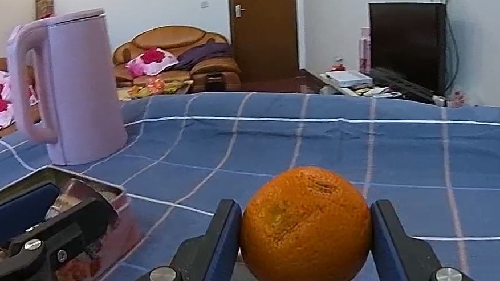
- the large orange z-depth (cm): 10.2
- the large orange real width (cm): 4.3
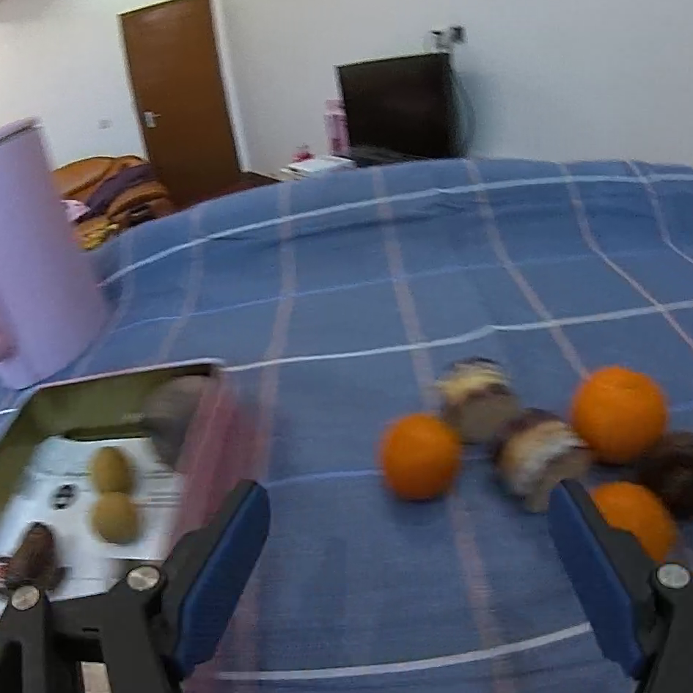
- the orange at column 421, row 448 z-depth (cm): 17.7
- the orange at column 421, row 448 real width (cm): 3.2
